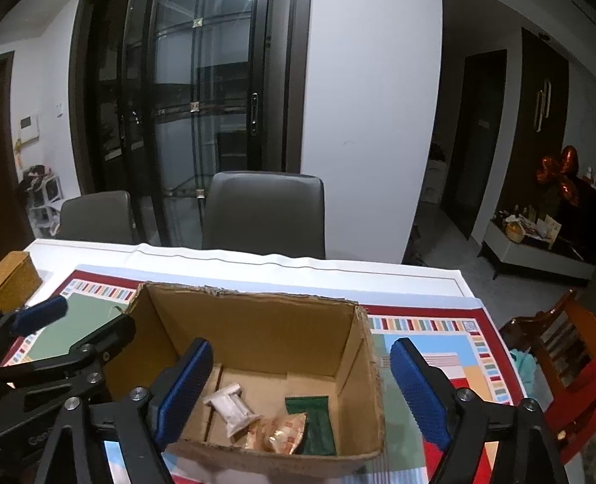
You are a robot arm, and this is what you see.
> Seen from the camera, which is farther off, the biscuit bag at 280,433 or the white snack at 230,406? Return JSON.
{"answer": "white snack"}
> how far between the biscuit bag at 280,433 and the spot at pixel 203,131
(Unit: millimeters) Return JSON.
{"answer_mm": 1380}
> How much distance separates the camera from the dark green flat packet at 314,418? (Unit: millimeters) Return JSON.
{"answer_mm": 236}
> Along the viewing direction, how far away is the spot at pixel 479,371? (Unit: millimeters) Return JSON.
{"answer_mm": 305}
> Range to the spot at pixel 468,126? (Unit: millimeters) Return JSON.
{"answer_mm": 2295}
> Check whether the spot at pixel 198,100 lies at a greater depth than the spot at pixel 520,323. Return JSON.
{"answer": true}
